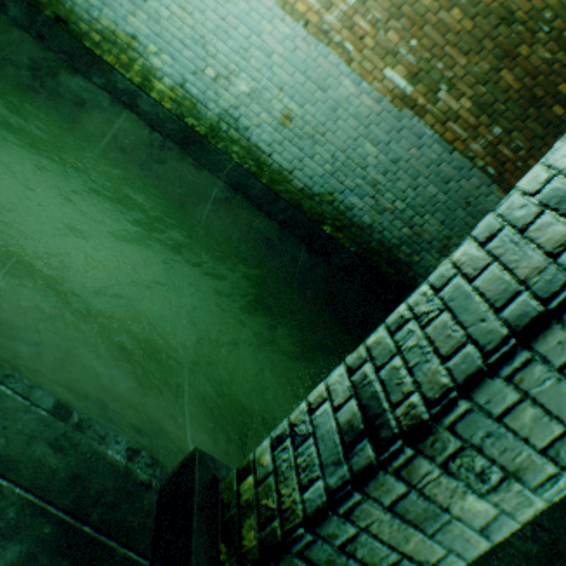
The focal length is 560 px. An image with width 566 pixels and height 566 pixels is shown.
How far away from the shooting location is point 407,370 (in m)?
1.63

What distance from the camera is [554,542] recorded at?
6.59 meters

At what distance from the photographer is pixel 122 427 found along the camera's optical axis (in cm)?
240

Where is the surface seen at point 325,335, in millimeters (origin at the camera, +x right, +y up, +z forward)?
(391, -488, 5832)

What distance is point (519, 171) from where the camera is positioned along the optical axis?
6.56 meters

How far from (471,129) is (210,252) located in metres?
3.25

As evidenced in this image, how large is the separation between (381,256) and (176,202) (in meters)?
2.73

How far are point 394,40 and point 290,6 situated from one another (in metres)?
1.15

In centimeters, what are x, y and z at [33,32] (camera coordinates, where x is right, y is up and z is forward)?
(-257, 258, 513)

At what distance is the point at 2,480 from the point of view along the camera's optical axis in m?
1.71

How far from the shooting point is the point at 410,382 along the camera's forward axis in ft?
5.23

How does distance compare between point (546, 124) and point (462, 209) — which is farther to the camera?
point (462, 209)

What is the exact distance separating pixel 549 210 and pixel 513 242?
0.39 feet

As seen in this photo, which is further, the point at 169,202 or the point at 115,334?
the point at 169,202

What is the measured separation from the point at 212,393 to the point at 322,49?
3.86 metres

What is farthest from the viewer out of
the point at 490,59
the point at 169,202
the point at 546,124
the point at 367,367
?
the point at 546,124

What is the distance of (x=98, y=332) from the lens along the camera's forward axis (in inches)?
123

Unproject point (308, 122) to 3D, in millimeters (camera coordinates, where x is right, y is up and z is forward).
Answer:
(266, 1797, 6036)

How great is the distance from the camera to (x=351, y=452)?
1.63m

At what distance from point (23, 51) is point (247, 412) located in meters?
4.05

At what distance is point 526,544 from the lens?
5.98 metres

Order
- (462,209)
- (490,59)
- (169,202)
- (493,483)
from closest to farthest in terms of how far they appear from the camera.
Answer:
(493,483), (169,202), (490,59), (462,209)
